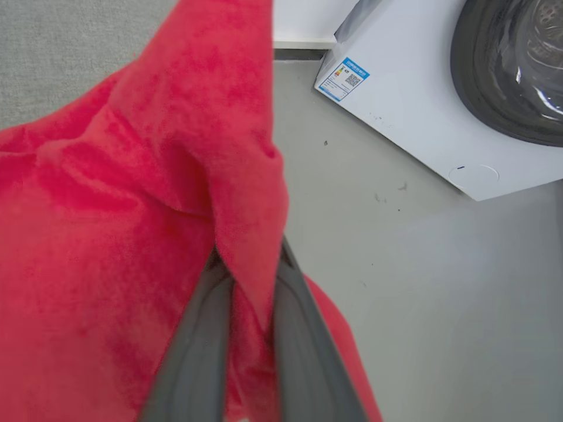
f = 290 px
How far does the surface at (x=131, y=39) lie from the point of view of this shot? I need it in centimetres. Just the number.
19.4
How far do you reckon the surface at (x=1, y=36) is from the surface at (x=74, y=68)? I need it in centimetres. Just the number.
4.3
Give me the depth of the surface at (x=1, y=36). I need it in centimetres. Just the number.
14.3
